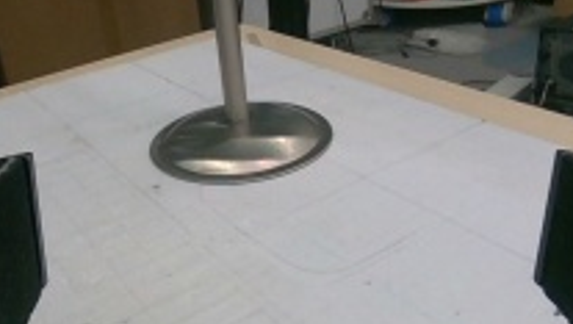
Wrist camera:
How far does the point at x=17, y=112 lie from the point of view of this shot in cm? Answer: 59.1cm.
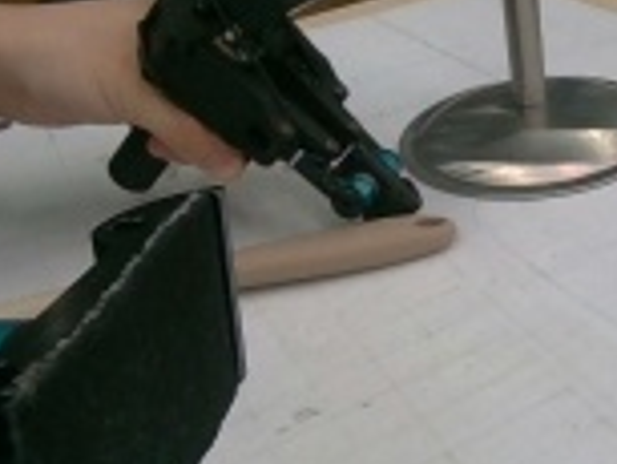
How far does the point at x=155, y=393 lie from the point of view of this shot in cm? Answer: 8.3cm.
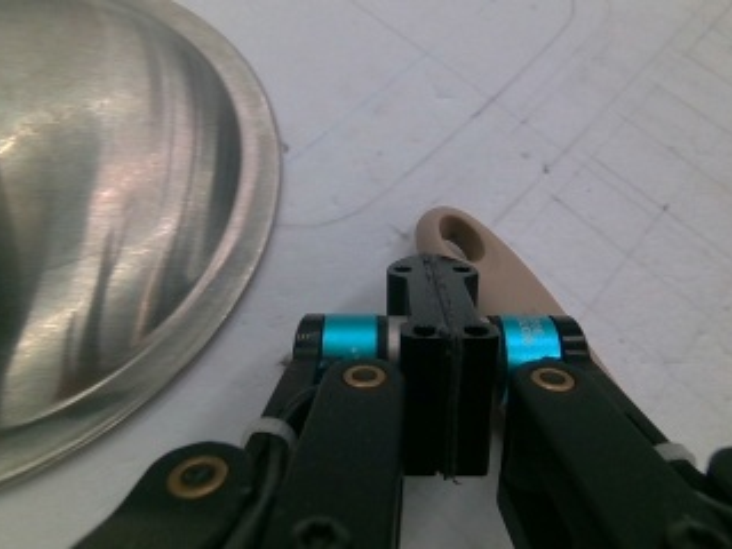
How far does the point at x=140, y=131 lie from the point of view of this shot in cm? Answer: 12.5cm.
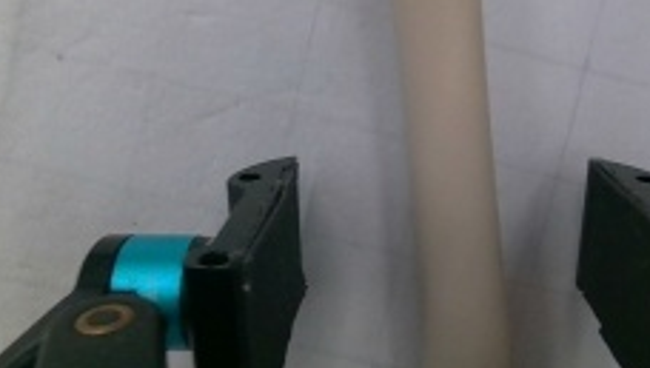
How far does the point at x=528, y=29 lie from the point of view of this shot in cm? Answer: 10.4cm.
